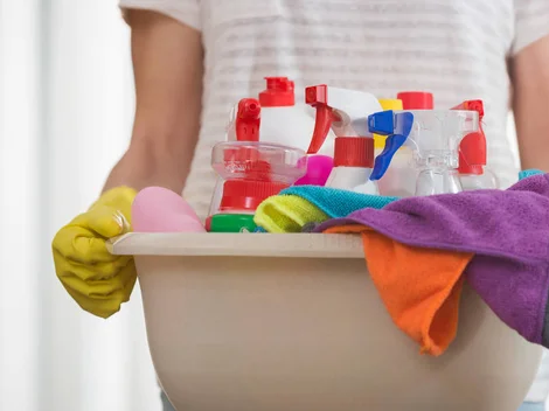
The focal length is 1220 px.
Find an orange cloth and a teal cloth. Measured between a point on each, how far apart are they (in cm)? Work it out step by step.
Orange cloth: pixel (425, 280), depth ~ 97.8 cm
Teal cloth: pixel (338, 200), depth ~ 103.9 cm
Difference in the image plane ~ 9.7 cm
Depth difference = 103.9 - 97.8 = 6.1 cm
Straight-line distance = sqrt(difference in the image plane**2 + depth difference**2) = sqrt(9.7**2 + 6.1**2) = 11.5 cm
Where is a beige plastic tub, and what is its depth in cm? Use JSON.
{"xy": [311, 339], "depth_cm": 103.5}
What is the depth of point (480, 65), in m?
1.446
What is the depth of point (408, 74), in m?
1.445
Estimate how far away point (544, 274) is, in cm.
96.5
